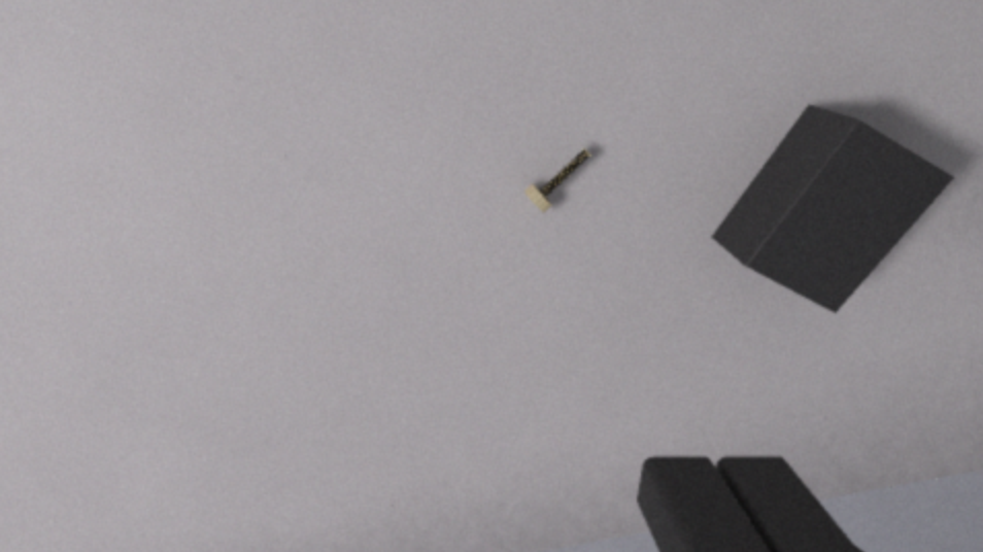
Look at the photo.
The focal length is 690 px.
How would you describe where the block is, relative to the fingers, on all three gripper axes? Roughly is fine. Answer in a sentence.
The TCP reaches the block after a tool-frame translation of 3 inches right, 0 inches up and 5 inches forward.
which one closer to gripper, the bolt or the point at column 341, row 472? Answer in a sentence.
From the fingertips, the nearer of the bolt and the point at column 341, row 472 is the bolt.
Tell me the sideways distance I'd have to cover to line up with the point at column 860, row 239. Roughly is fine. Answer in a sentence.
The TCP must translate sideways to align with the point at column 860, row 239, by 3 inches right.
Please estimate how far the point at column 860, row 239 lies ahead of the gripper tips along its pointing axis. Roughly is fine. Answer in a sentence.
The gripper's remaining advance to be level with the point at column 860, row 239 is 5 inches.
